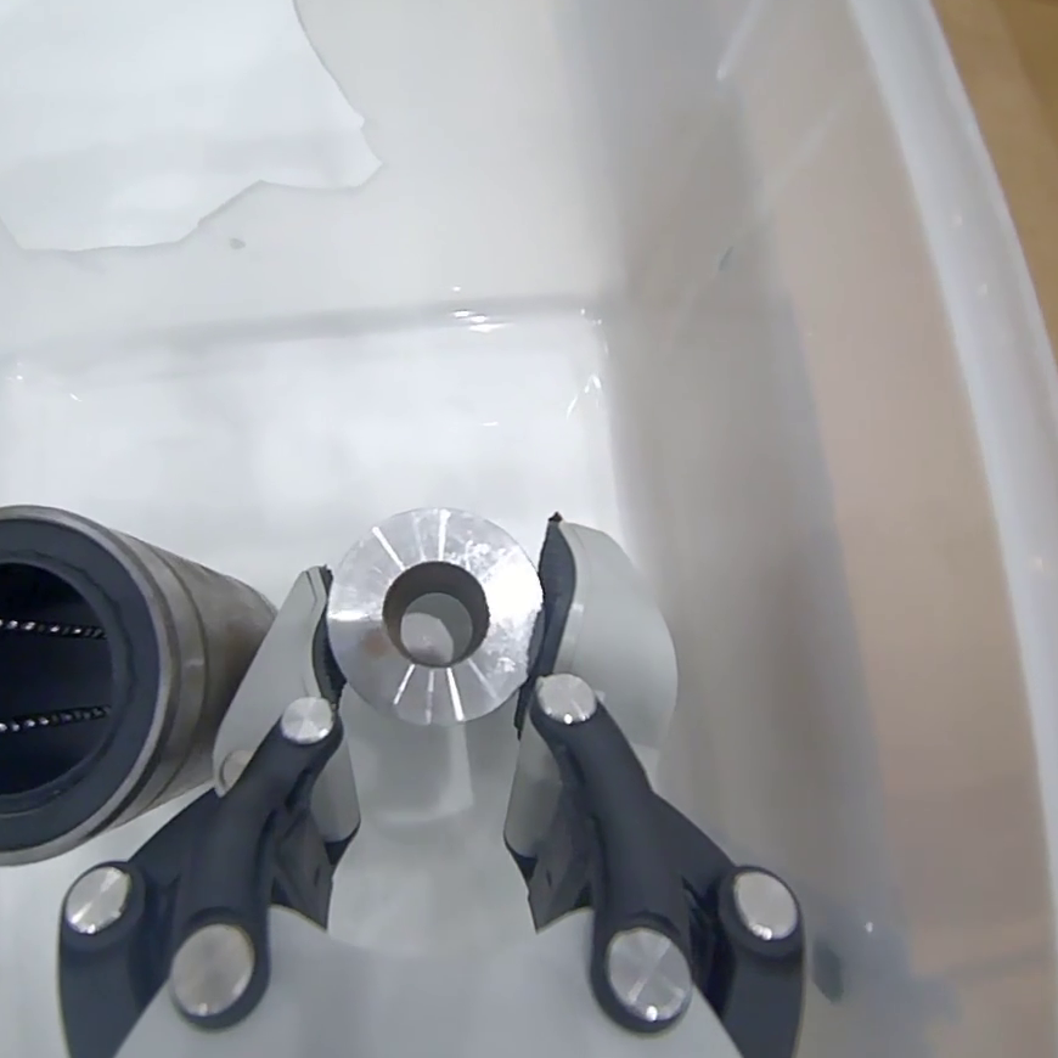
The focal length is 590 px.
breadth of the silver metal sleeve seen at 483,561 - 1.4in.
depth to the silver metal sleeve seen at 483,561 - 4.1in.
the dark linear bearing seen at 16,696 camera distance - 4.0in.
